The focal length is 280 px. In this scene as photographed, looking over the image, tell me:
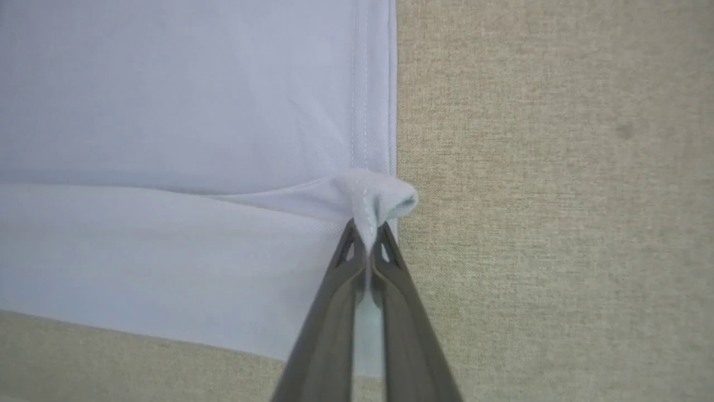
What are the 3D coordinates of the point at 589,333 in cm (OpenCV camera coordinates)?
(10.7, 6.1, 12.1)

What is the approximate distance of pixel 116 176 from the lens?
0.492 ft

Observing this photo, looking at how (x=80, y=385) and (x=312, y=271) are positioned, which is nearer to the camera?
(x=312, y=271)

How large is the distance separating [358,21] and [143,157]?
135 millimetres

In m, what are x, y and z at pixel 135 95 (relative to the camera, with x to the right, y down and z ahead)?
(-0.124, -0.059, 0.150)

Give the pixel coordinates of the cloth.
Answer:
(373,204)

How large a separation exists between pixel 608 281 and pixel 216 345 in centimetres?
19.4

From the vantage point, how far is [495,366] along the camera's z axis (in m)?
0.126

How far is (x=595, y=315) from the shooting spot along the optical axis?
121mm

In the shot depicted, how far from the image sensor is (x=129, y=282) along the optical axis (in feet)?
0.477

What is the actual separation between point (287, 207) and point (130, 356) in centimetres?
13.1

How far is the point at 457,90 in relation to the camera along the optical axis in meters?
0.129

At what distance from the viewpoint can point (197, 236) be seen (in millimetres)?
137

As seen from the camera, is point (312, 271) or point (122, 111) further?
point (122, 111)

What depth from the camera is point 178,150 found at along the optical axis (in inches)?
5.69

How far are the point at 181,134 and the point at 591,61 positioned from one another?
0.677ft

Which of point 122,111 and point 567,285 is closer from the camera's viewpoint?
point 567,285

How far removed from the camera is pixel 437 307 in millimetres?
129
